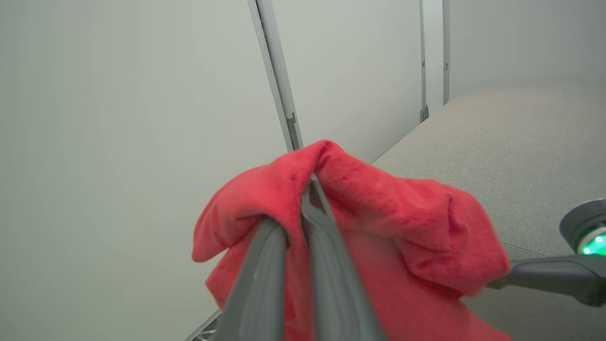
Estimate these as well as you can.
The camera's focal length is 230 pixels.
<question>Depth reading at the spot at (138,26) (centimetres)? Round it.</question>
<answer>44 cm</answer>
<question>what depth is the spot at (491,68) at
In centimetres, please. Round it.</question>
<answer>116 cm</answer>
<question>What is the distance between the camera and the spot at (483,73) (centimetres)? Round it.</question>
<answer>120 cm</answer>
